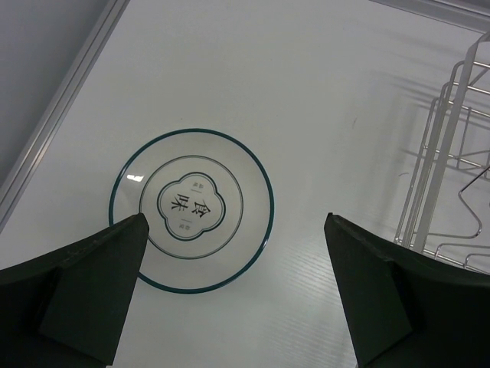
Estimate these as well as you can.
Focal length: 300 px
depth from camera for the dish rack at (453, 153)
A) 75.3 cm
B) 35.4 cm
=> B
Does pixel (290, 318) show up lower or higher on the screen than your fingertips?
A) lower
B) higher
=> A
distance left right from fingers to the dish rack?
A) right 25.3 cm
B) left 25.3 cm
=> A
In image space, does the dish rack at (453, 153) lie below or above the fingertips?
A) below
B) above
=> B
